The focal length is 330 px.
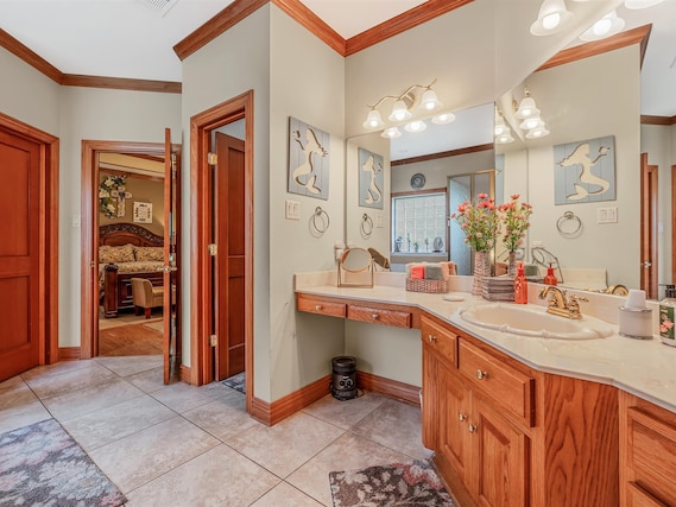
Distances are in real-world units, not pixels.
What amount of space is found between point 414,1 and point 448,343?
7.16 ft

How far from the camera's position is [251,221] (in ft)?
7.11

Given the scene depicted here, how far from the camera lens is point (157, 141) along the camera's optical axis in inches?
132

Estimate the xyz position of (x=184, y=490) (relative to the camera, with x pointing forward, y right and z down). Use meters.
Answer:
(1.50, -0.68, 1.06)

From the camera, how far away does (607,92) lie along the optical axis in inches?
50.2

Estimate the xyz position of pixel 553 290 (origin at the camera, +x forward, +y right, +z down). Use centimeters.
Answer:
(142, 95, 16)

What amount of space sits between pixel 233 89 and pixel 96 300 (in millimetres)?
2538

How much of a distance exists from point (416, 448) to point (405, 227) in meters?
1.39

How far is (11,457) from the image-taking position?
1763 millimetres

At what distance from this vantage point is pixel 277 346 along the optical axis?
2.14 m

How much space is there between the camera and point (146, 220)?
6875 mm

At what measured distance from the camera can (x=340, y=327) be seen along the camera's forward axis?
103 inches

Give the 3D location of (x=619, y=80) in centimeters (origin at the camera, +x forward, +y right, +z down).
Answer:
(123, 108, -67)

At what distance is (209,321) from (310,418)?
1134 millimetres

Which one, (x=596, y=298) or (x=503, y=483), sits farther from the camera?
(x=596, y=298)

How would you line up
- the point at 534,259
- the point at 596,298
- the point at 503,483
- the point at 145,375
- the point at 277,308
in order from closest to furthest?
the point at 503,483
the point at 596,298
the point at 534,259
the point at 277,308
the point at 145,375

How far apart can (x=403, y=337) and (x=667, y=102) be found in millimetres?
1800

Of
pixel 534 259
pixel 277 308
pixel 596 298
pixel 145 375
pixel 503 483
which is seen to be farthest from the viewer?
pixel 145 375

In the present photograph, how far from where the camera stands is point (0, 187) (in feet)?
9.12

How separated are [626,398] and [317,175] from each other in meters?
2.05

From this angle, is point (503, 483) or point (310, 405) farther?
point (310, 405)

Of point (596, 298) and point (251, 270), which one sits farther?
point (251, 270)

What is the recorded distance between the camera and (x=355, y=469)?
161cm
